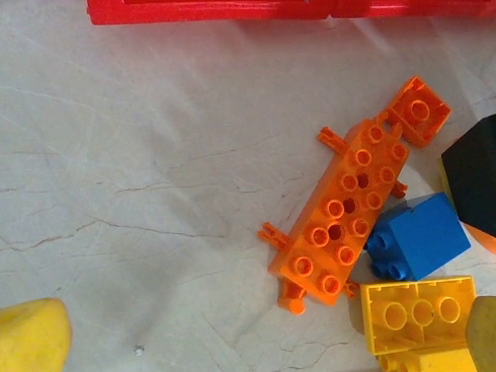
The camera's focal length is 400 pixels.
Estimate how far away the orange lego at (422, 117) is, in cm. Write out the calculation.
Actual span ≈ 3.2 cm
Opposite edges: (399, 94), (438, 133)
Span in pixels = √((438 - 399)² + (133 - 94)²) = 55 px
Depth = focal length × actual span / span in pixels = 400 × 3.2 / 55 = 23.3 cm
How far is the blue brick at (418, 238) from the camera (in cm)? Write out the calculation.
Actual span ≈ 4.8 cm
Opposite edges: (371, 260), (458, 220)
Span in pixels = √((458 - 371)² + (260 - 220)²) = 96 px
Depth = focal length × actual span / span in pixels = 400 × 4.8 / 96 = 20.0 cm
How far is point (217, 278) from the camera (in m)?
0.192
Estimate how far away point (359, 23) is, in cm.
25.2
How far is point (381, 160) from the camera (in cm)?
21.2
